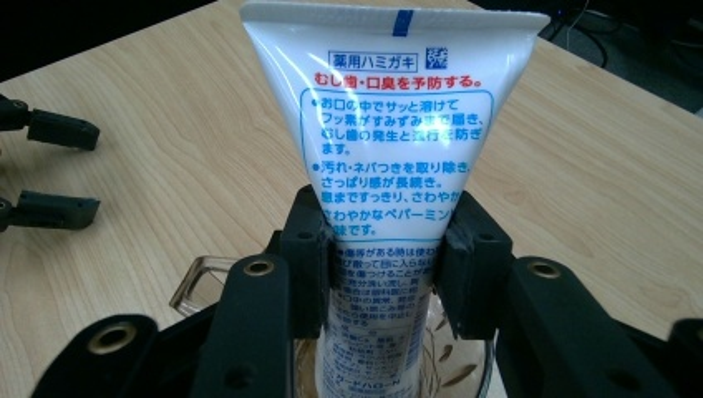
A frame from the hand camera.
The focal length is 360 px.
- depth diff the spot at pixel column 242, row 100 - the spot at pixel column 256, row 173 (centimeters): 4.4
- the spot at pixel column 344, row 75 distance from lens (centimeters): 7.5
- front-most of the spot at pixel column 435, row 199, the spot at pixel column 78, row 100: spot at pixel column 435, row 199
